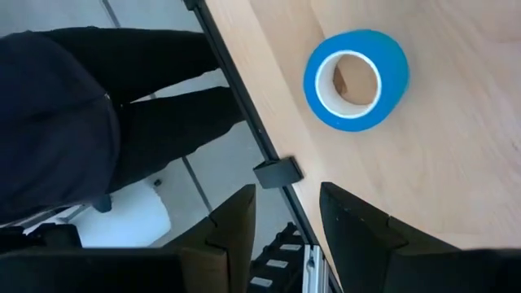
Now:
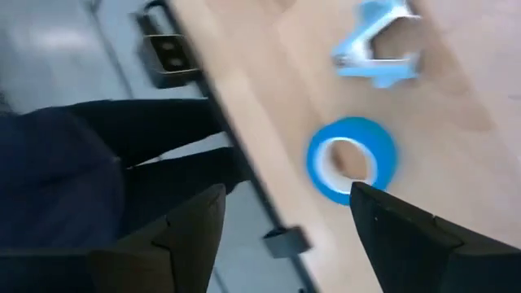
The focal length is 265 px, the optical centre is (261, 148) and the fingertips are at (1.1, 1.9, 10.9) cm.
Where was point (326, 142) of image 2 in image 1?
[328, 57]
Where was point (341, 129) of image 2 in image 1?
[346, 41]
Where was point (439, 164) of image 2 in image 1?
[454, 86]
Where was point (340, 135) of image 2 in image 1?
[345, 48]
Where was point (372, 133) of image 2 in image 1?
[382, 49]
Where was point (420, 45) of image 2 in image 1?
out of view
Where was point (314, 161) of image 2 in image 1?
[313, 83]
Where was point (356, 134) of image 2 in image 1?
[363, 48]
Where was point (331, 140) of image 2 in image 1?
[334, 54]
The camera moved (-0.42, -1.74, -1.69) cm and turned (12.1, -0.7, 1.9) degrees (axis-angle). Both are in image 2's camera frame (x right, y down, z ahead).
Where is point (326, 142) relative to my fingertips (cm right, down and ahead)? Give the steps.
Match in image 1: (328, 57)
Lens distortion: small
Corrected for the turn = (328, 57) rotated by (-12.1, 0.7, -1.9) degrees = (326, 114)
Shift in y = 114 - 142 = -28 px
Pixels from centre = 114 - 148 = -34 px
Depth = (focal length * move down - pixels from centre * move ahead) / shift = (265 * (-1.74) - (-34) * (-1.69)) / (-28) = (-461.1 - 57.46) / (-28) = -518.56 / (-28) = 18.5 cm
Right of the camera = (x - centre x) * depth / focal length = (326 - 261) * 18.5 / 265 = 4.5 cm
Down from the camera = (y - centre y) * depth / focal length = (142 - 148) * 18.5 / 265 = -0.4 cm
Offset = (right, down, depth) - fingertips = (4.5, -0.4, 18.5) - (1.1, 1.9, 10.9) = (3.4, -2.3, 7.6) cm
Between the fingers? no
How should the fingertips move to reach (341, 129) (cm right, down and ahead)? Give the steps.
Match in image 1: (346, 41)
Lens distortion: small
Corrected for the turn = (346, 41) rotated by (-12.1, 0.7, -1.9) degrees = (342, 99)
Shift in y = 99 - 129 = -30 px
Pixels from centre = 99 - 148 = -49 px
Depth = (focal length * move down - pixels from centre * move ahead) / shift = (265 * (-1.74) - (-49) * (-1.69)) / (-30) = (-461.1 - 82.81) / (-30) = -543.91 / (-30) = 18.1 cm
Right of the camera = (x - centre x) * depth / focal length = (341 - 261) * 18.1 / 265 = 5.5 cm
Down from the camera = (y - centre y) * depth / focal length = (129 - 148) * 18.1 / 265 = -1.3 cm
Offset = (right, down, depth) - fingertips = (5.5, -1.3, 18.1) - (1.1, 1.9, 10.9) = (4.4, -3.2, 7.2) cm
Between the fingers? no
